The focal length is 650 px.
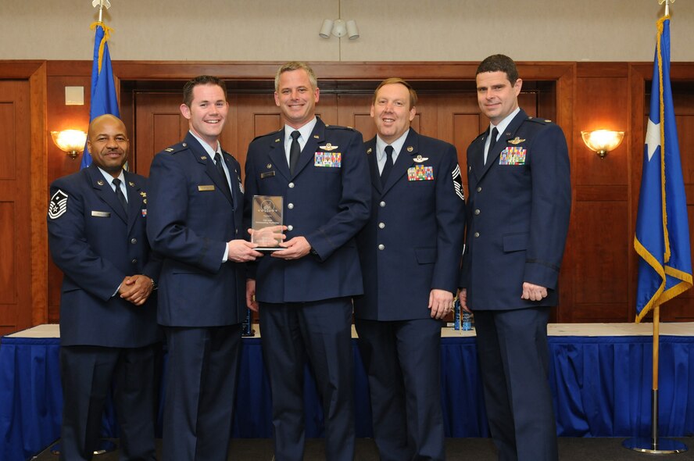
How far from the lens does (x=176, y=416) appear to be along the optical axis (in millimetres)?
2621

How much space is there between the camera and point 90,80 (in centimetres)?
524

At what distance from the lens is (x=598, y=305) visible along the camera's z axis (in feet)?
17.5

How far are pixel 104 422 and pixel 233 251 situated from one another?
5.17 ft

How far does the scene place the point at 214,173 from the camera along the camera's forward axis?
2725 mm

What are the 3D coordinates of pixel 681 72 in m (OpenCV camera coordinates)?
(2.75, -1.30, 5.32)

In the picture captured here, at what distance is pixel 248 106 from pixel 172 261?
3.17 metres

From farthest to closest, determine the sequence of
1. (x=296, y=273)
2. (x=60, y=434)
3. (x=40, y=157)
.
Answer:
1. (x=40, y=157)
2. (x=60, y=434)
3. (x=296, y=273)

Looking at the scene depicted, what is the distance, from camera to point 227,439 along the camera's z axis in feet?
9.34

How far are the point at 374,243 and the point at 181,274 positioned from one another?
2.75 feet

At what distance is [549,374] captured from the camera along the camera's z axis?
347 centimetres

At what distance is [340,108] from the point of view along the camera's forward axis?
5605 mm

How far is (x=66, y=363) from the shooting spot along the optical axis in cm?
285

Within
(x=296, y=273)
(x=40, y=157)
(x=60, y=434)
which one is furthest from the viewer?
(x=40, y=157)

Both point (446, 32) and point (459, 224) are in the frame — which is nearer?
point (459, 224)

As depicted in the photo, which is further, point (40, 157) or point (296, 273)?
point (40, 157)

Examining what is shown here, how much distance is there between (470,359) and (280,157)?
5.10 feet

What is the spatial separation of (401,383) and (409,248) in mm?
648

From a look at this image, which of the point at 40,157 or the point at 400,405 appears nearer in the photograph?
the point at 400,405

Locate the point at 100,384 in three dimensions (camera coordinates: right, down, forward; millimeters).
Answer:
(-1087, 680, 2848)

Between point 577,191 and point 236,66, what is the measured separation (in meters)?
2.97

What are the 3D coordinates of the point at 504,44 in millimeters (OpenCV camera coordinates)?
(1308, -1548, 5367)

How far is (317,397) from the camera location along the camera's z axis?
3502 millimetres
